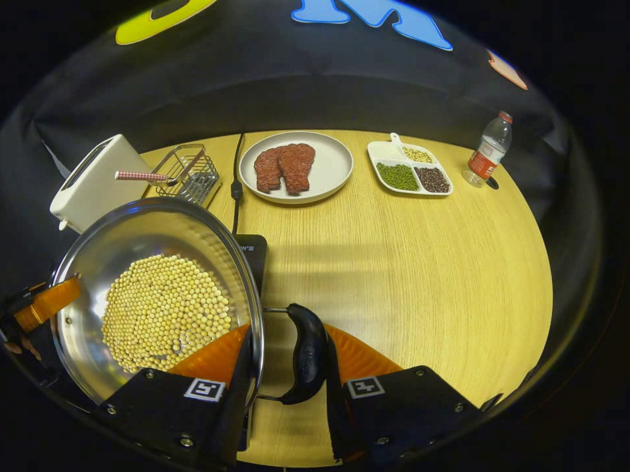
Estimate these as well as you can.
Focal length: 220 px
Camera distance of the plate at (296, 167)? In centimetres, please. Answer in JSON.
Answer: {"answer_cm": 35.2}
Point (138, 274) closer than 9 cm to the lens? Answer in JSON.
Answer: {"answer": false}
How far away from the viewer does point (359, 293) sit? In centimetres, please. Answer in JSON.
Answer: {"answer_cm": 26.0}
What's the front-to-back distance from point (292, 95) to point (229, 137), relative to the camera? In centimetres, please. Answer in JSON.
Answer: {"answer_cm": 9.0}
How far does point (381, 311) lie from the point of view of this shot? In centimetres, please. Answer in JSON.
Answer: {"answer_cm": 24.6}
